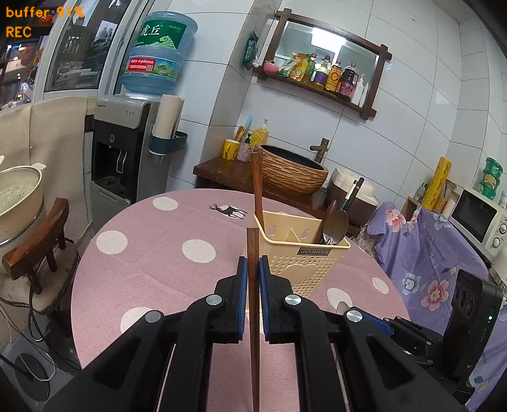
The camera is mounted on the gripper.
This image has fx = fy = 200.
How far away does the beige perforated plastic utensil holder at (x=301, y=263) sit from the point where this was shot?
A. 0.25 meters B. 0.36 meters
A
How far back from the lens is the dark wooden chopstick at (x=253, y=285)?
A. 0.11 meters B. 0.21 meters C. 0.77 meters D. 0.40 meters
A
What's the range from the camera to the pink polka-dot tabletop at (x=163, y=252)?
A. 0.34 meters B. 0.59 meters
A
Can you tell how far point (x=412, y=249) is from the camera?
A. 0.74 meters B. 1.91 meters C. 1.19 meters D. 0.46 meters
A
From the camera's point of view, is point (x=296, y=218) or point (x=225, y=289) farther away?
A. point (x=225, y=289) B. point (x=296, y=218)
B
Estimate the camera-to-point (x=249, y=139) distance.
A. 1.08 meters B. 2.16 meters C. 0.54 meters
A
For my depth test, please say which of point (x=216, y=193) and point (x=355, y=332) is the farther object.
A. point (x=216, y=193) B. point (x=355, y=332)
A
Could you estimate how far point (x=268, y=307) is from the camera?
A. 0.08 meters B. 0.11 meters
A
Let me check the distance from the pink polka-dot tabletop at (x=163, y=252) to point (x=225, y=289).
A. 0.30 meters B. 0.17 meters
A
